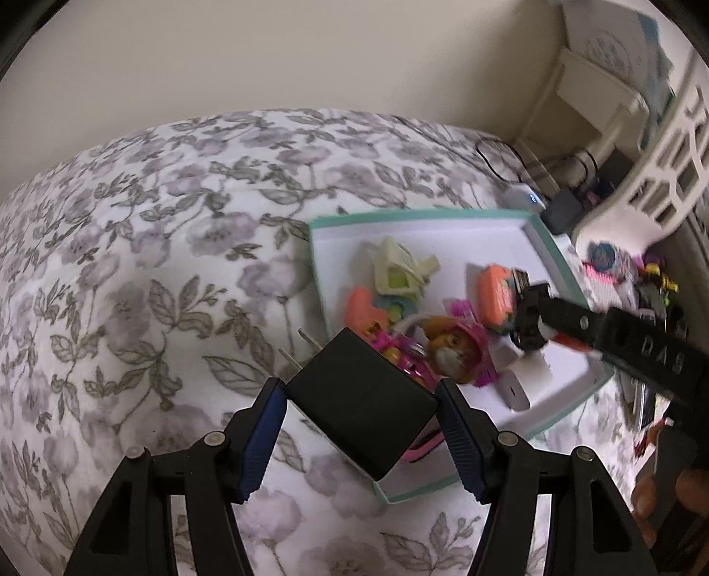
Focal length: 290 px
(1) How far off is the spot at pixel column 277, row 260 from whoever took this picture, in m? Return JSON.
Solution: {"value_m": 0.255}
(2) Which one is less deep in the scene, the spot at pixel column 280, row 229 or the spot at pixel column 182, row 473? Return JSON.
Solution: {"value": "spot at pixel column 182, row 473"}
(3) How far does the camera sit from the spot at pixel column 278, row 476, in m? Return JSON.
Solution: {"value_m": 0.165}
